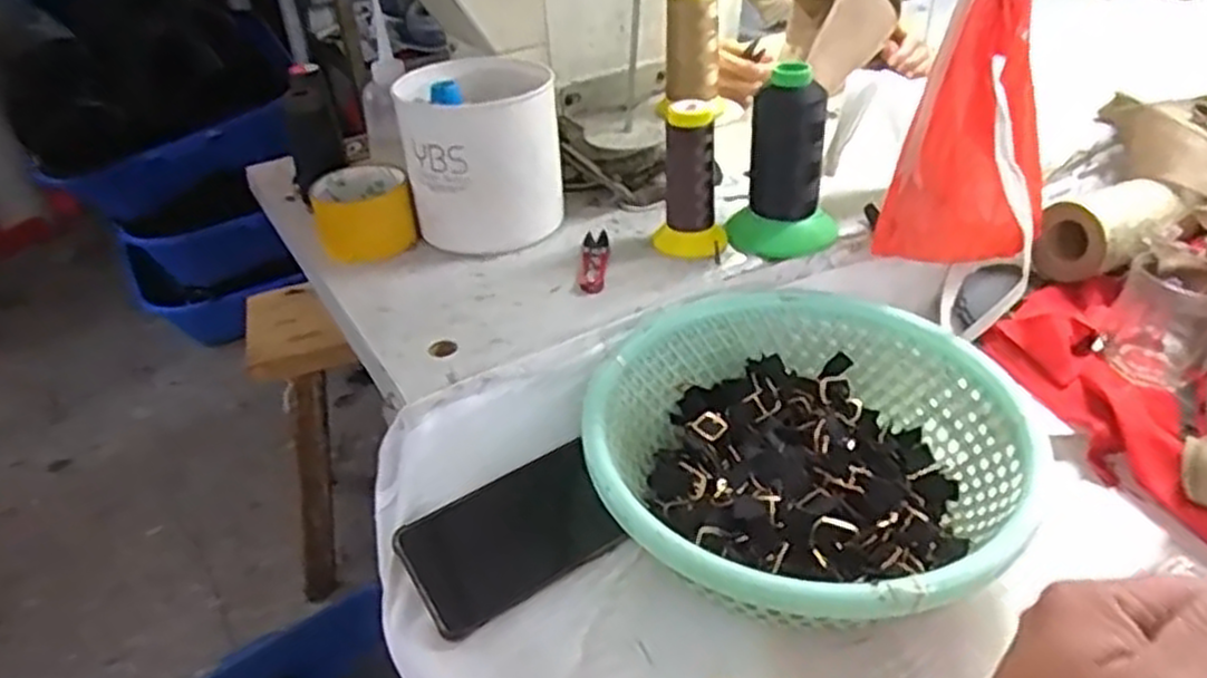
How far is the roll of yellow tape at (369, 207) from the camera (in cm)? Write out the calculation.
Edge pixels: (311, 213), (414, 213)
Real span: about 8.9 cm
Span in the image = 414 - 311 = 103 px
Focal length: about 850 px
Depth = focal length * real span / span in the image = 850 * 8.9 / 103 = 73.4 cm
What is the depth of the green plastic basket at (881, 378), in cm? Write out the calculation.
Edge pixels: (583, 456), (1052, 456)
Real span: about 29.7 cm
Span in the image = 1052 - 583 = 469 px
Depth = focal length * real span / span in the image = 850 * 29.7 / 469 = 53.8 cm
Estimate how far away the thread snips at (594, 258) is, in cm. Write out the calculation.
Edge pixels: (601, 230), (592, 294)
Real span: about 5.2 cm
Span in the image = sqrt((601 - 592)^2 + (294 - 230)^2) = 65 px
Depth = focal length * real span / span in the image = 850 * 5.2 / 65 = 68.0 cm
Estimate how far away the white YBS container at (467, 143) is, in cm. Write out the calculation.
Edge pixels: (478, 56), (478, 255)
Real span: about 16.6 cm
Span in the image = 255 - 56 = 199 px
Depth = focal length * real span / span in the image = 850 * 16.6 / 199 = 70.9 cm
